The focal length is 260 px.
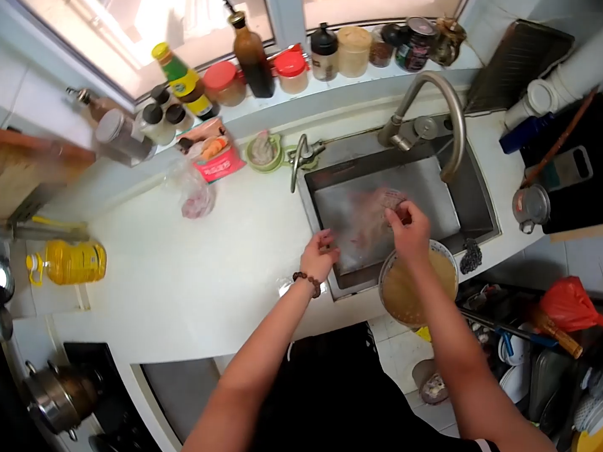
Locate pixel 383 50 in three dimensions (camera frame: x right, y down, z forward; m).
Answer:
(0.202, -0.441, 0.517)

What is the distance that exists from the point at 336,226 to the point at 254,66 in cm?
63.4

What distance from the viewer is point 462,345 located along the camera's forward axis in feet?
1.07

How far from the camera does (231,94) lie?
558 millimetres

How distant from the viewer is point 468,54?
559 millimetres

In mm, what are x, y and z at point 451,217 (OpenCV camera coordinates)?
(579, -31, 881)

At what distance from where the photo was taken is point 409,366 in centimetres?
135.7

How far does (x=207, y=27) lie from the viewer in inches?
42.36

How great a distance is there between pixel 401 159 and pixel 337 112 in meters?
0.29

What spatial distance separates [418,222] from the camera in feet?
1.45

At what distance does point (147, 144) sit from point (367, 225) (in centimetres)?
58.9

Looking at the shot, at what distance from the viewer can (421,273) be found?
0.42 metres

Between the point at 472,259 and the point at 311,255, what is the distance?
0.49m

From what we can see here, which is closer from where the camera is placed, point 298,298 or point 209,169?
point 298,298

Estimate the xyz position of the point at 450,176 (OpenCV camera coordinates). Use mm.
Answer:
(263, -87, 400)

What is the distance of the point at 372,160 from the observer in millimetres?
766

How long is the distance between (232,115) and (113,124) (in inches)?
12.05

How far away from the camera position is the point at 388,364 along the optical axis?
140.2cm

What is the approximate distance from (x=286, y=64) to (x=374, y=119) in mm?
349
